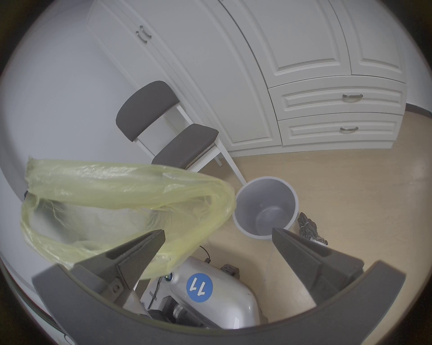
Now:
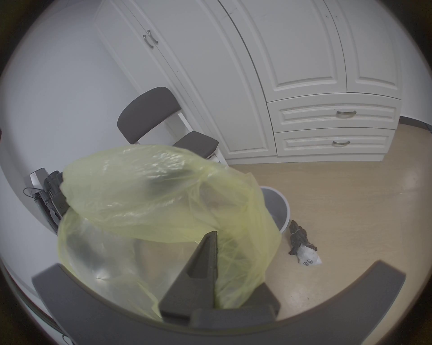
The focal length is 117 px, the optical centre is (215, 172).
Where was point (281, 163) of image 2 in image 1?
[287, 153]
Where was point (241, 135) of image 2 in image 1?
[244, 125]
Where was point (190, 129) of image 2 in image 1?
[190, 121]
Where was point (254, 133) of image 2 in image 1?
[257, 122]
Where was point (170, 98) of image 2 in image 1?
[167, 91]
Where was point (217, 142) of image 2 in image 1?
[217, 132]
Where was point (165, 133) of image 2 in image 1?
[165, 127]
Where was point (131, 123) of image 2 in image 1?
[128, 120]
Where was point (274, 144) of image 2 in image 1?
[278, 132]
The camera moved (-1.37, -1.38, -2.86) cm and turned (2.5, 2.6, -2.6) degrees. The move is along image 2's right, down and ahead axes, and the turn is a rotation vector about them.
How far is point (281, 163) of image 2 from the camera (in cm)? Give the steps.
In image 1: (287, 153)
Lens distortion: too large to triangulate
Depth ≈ 76.1 cm
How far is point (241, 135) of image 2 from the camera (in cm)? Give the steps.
In image 1: (244, 125)
Lens distortion: small
With the camera's turn undone = (244, 125) rotated by (-2.5, -2.6, 2.6) degrees = (240, 132)
Disparity in y = 132 - 135 = -3 px, too small to triangulate
Depth ≈ 71.3 cm
